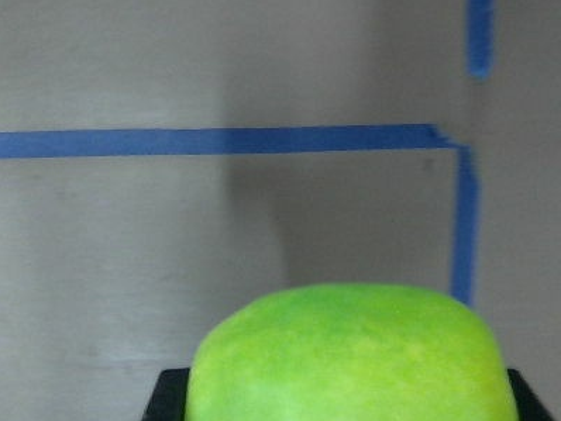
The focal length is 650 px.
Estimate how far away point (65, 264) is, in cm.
25.2
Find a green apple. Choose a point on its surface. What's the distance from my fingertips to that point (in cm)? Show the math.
Where the fingertips would meet: at (344, 391), depth ≈ 16.0 cm
Green apple: at (329, 387), depth ≈ 12.3 cm
Forward = object depth - fingertip depth = 12.3 - 16.0 = -3.7 cm
Right of the fingertips ≈ -0.6 cm
Down from the fingertips ≈ -1.4 cm
Distance = sqrt(forward^2 + right^2 + down^2) = sqrt((-3.7)^2 + (-0.6)^2 + (-1.4)^2) = 4.0 cm
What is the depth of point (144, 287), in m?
0.256
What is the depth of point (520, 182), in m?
0.257
